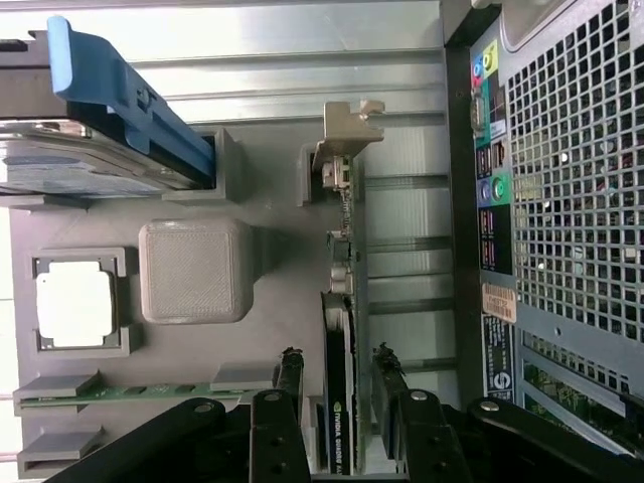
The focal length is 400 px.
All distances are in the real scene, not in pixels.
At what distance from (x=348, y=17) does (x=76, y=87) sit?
207mm

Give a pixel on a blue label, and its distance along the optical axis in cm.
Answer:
[70,166], 13.9 cm

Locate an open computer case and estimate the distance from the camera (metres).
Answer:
(574,201), 0.152 metres

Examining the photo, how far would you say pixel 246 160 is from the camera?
24.5 centimetres

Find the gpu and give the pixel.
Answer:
(339, 403)

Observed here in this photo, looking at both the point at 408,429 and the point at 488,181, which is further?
the point at 488,181

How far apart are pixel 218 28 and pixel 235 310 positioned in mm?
212

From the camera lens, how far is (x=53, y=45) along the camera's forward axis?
8.4cm

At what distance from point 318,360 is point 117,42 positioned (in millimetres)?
236

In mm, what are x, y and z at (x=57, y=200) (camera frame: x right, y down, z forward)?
(-143, -25, 213)

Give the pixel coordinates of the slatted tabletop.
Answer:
(302, 60)

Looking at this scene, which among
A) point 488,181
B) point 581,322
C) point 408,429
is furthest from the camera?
point 488,181

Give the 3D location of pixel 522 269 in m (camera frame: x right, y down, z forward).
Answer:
(0.098, 0.011, 0.191)

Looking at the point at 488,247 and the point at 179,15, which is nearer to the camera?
the point at 488,247

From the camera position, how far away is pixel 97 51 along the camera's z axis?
3.56 inches

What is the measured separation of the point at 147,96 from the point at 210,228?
0.052 meters

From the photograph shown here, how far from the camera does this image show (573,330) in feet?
0.512

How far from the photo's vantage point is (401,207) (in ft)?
0.828

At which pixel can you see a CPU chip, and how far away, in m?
(75, 302), 0.226 m

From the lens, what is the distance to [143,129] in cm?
12.0

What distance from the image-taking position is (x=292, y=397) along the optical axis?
0.109 m

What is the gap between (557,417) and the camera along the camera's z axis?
0.195m

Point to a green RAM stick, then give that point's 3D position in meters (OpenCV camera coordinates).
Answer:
(111,394), at (-0.121, 0.086, 0.226)
